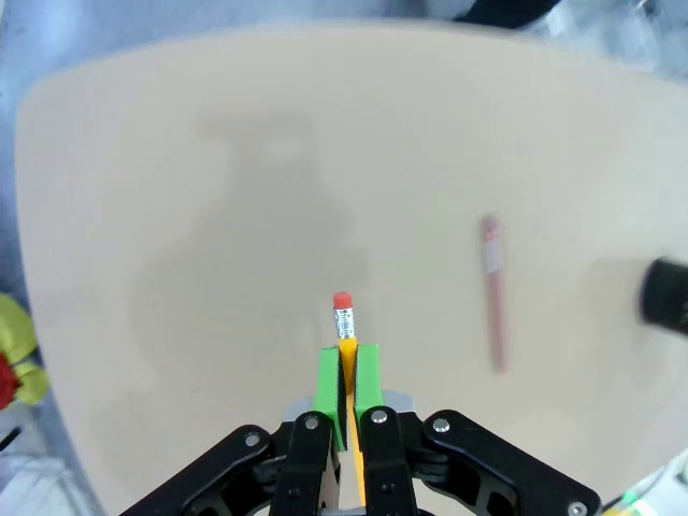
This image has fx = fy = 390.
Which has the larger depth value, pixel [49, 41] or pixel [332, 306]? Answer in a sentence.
Pixel [49, 41] sits farther back.

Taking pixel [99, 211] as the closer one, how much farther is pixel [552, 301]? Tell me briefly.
Just about 8.1 cm.

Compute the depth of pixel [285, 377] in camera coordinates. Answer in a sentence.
It's roughly 30.0 cm from the lens.

